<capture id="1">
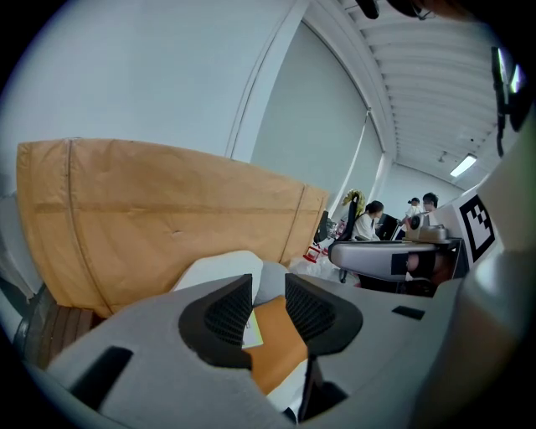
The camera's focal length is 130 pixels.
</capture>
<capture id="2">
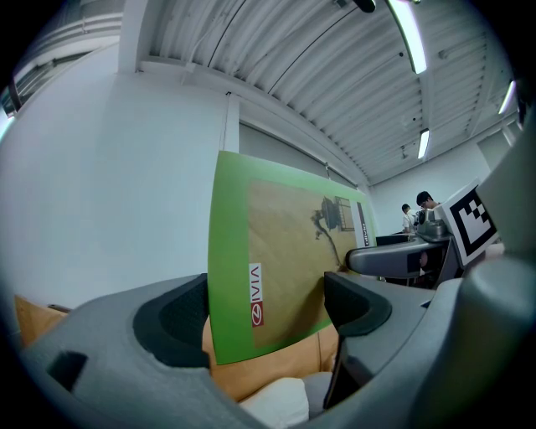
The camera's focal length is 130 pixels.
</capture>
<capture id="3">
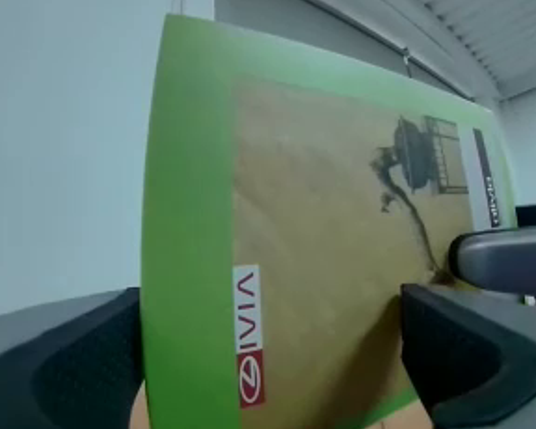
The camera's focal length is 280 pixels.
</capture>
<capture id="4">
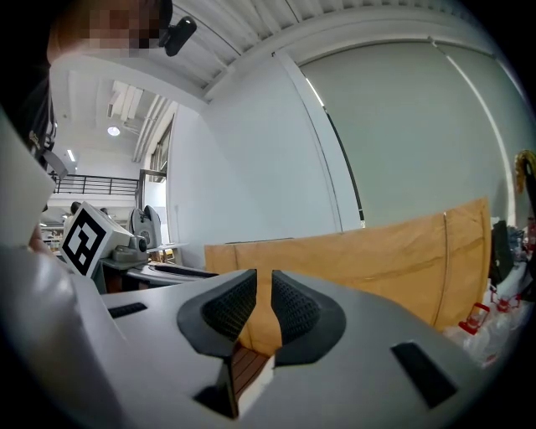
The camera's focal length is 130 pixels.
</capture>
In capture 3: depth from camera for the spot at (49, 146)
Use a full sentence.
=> From the lens, the spot at (49, 146) is about 18.0 inches away.
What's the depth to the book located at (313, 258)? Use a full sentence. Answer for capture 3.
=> In camera coordinates, the book located at (313, 258) has a depth of 4.3 inches.
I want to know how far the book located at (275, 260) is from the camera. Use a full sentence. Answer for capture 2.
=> Judging by eye, the book located at (275, 260) is 3.9 inches from the camera.
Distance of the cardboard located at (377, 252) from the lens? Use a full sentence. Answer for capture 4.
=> The distance between the lens and the cardboard located at (377, 252) is 16.8 inches.
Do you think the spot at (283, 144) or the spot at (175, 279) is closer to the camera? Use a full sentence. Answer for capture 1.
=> From the camera's viewpoint, the closer of the spot at (283, 144) and the spot at (175, 279) is the spot at (175, 279).
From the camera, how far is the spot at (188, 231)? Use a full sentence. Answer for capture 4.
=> The spot at (188, 231) lies at roughly 52.8 inches from the camera.
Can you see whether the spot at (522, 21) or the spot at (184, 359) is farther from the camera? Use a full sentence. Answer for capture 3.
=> Comparing the spot at (184, 359) and the spot at (522, 21), the more distant object is the spot at (522, 21).
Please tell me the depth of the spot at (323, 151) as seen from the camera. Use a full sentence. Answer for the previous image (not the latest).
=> Judging by eye, the spot at (323, 151) is 4.4 inches from the camera.
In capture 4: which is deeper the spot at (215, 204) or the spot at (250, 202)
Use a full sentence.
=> Measured from the camera, the farther of the spot at (215, 204) and the spot at (250, 202) is the spot at (215, 204).
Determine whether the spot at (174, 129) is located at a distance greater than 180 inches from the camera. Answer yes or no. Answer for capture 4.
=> No
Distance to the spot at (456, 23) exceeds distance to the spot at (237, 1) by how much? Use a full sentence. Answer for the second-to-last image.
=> Seen from the camera, the spot at (456, 23) lies further off than the spot at (237, 1) by about 33.2 inches.
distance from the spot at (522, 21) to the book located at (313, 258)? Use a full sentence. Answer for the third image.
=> The distance separating the spot at (522, 21) and the book located at (313, 258) is roughly 133.4 inches.
